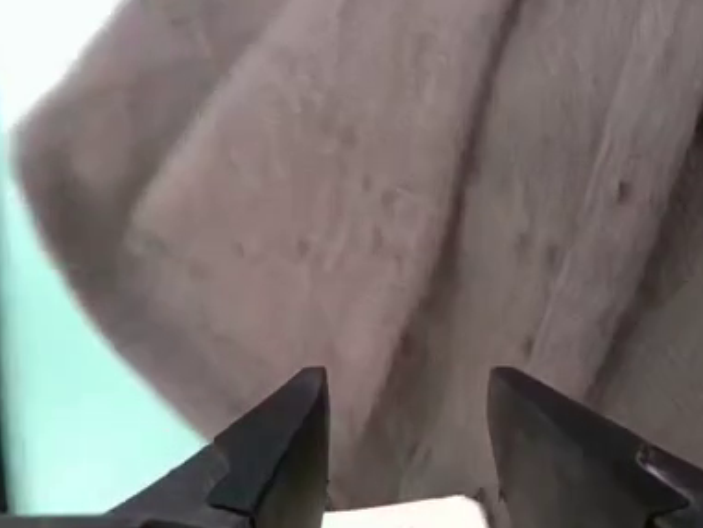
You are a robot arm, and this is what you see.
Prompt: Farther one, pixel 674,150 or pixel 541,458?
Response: pixel 674,150

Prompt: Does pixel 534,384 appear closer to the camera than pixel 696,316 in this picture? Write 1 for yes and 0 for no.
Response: 1

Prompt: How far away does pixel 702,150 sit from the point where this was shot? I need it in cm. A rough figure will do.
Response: around 13 cm

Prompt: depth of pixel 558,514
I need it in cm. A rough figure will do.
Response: around 8 cm

